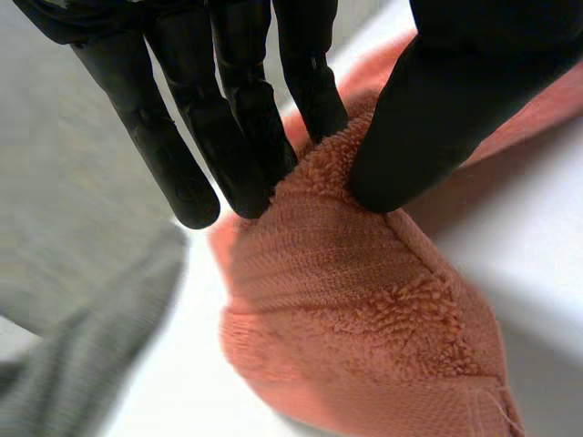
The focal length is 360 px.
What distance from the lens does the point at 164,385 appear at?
0.261 metres

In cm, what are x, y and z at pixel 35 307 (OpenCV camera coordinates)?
(-44.3, 14.8, 61.0)

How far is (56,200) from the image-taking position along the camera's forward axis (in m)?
0.588

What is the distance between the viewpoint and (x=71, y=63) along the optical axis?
0.555 metres

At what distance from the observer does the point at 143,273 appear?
40.6 cm

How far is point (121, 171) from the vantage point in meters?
0.616

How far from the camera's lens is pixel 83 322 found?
332mm

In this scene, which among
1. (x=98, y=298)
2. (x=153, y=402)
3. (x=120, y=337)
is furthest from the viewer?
(x=98, y=298)

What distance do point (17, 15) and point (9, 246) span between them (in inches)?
13.86

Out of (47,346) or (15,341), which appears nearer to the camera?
(47,346)

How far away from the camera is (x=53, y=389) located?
27.8cm

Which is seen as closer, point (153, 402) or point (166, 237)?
point (153, 402)

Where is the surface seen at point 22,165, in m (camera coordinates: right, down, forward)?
(-0.426, -0.089, 0.559)

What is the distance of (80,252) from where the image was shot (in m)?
0.619

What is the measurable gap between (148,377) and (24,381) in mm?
97

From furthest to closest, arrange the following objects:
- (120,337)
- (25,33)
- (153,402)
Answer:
(25,33) → (120,337) → (153,402)

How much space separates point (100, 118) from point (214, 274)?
411 mm

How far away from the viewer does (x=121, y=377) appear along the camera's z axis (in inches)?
11.82

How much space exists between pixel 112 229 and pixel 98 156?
0.425 ft

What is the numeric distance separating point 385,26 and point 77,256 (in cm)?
65.9

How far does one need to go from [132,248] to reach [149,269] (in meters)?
0.271

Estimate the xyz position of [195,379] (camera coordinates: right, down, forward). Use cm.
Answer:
(-6.6, 10.8, 24.3)
